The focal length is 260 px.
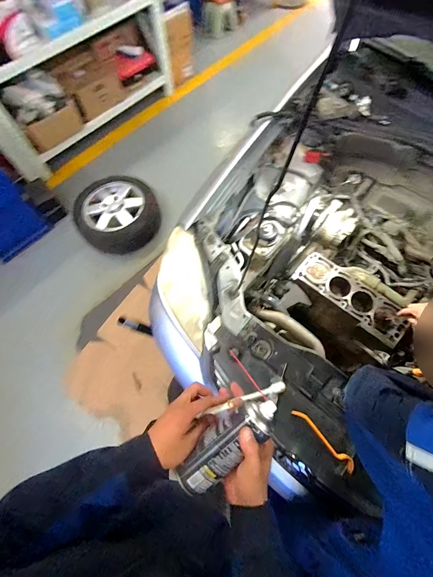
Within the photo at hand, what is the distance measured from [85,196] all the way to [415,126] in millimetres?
1800

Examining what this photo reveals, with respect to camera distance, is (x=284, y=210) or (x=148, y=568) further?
(x=284, y=210)

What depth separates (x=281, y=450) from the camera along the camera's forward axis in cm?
68.8

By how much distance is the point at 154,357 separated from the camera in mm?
1554

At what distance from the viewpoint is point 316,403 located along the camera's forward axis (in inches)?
27.36

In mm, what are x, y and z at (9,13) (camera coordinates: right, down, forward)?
(-1286, -1709, 1619)

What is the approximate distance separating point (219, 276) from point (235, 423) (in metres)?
0.477

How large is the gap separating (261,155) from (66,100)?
198.3 cm

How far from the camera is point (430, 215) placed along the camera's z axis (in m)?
0.992

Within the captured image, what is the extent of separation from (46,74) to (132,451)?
2.569 meters

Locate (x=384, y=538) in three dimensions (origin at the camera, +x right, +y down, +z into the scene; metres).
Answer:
(0.284, 0.422, 0.441)

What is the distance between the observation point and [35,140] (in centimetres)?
194.9

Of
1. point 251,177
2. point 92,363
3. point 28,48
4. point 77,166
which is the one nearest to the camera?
point 251,177

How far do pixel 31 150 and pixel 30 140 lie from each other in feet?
0.219

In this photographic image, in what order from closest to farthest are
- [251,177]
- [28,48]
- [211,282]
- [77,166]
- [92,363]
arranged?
1. [211,282]
2. [251,177]
3. [92,363]
4. [28,48]
5. [77,166]

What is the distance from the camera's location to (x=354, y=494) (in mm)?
620

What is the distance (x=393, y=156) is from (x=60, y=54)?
2375 mm

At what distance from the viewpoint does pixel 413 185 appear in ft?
3.166

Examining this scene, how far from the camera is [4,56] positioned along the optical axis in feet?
5.474

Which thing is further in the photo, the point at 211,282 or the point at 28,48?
the point at 28,48

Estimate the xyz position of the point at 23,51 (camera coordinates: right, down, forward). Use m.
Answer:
(-1.274, -1.564, 1.725)

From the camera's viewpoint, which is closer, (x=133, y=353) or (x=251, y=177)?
(x=251, y=177)

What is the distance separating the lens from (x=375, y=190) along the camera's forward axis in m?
1.051
